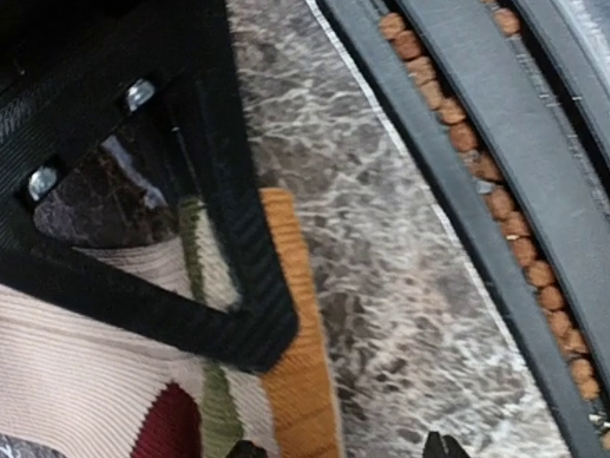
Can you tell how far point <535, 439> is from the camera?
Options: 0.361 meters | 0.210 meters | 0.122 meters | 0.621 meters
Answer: 0.122 meters
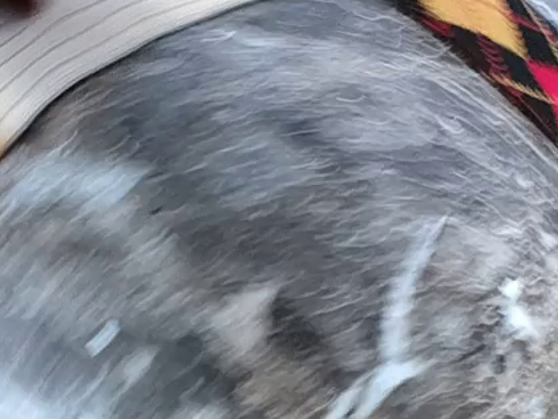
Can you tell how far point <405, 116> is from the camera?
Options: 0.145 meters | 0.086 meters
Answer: 0.145 meters
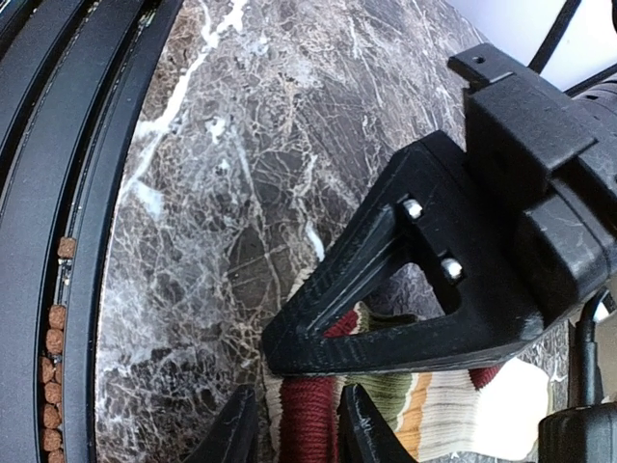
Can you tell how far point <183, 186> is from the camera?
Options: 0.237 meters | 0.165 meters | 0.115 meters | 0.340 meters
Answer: 0.115 meters
